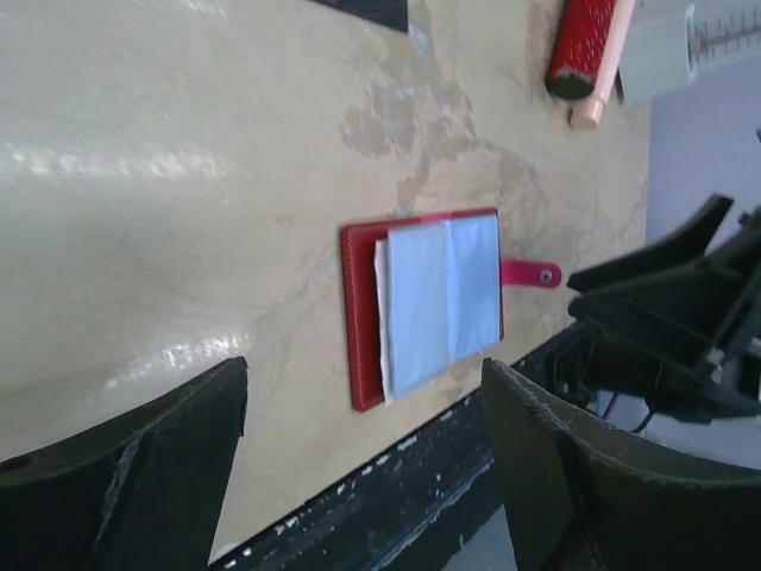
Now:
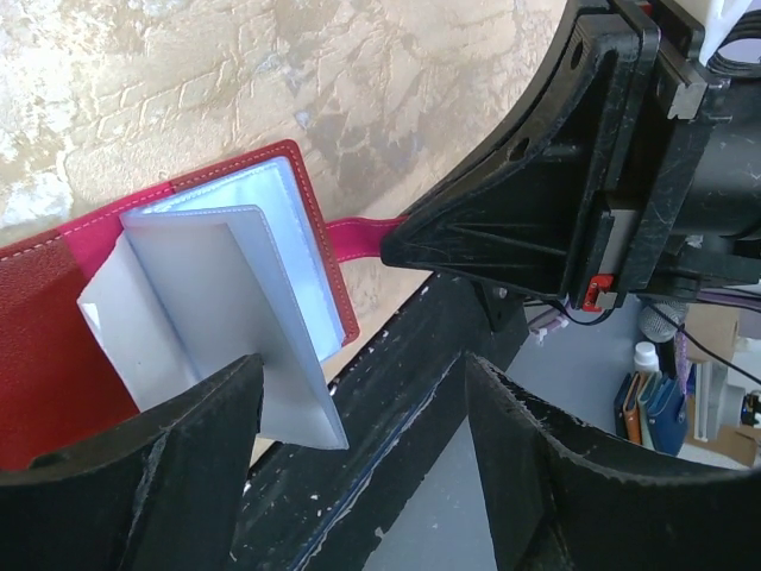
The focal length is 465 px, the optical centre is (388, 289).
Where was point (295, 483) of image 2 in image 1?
[433, 457]
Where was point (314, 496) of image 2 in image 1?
[438, 476]
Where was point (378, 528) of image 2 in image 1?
[461, 536]
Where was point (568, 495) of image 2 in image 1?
on the gripper
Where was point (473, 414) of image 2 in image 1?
on the gripper
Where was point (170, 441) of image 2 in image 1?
on the gripper
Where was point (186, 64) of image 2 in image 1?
[466, 175]
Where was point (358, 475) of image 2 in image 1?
[462, 478]
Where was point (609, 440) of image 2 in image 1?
on the gripper
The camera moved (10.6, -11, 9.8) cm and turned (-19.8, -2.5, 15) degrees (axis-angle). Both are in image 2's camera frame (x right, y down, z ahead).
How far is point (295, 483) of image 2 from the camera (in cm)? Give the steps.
Same point in image 1: (433, 457)
Lens distortion: small
Without the rotation = (433, 457) rotated by (19.8, 2.5, -15) degrees = (470, 273)
Shift in y = 273 - 483 = -210 px
Pixels from centre = 273 - 289 = -16 px
Depth = (focal length * move down - pixels from centre * move ahead) / shift = (465 * (-11) - (-16) * 9.8) / (-210) = (-5115 - (-156.8)) / (-210) = -4958.2 / (-210) = 23.6 cm
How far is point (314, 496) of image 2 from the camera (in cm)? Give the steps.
Same point in image 1: (438, 476)
Lens distortion: small
Without the rotation = (438, 476) rotated by (19.8, 2.5, -15) degrees = (478, 288)
Shift in y = 288 - 496 = -208 px
Pixels from centre = 288 - 289 = -1 px
Depth = (focal length * move down - pixels from centre * move ahead) / shift = (465 * (-11) - (-1) * 9.8) / (-208) = (-5115 - (-9.8)) / (-208) = -5105.2 / (-208) = 24.5 cm
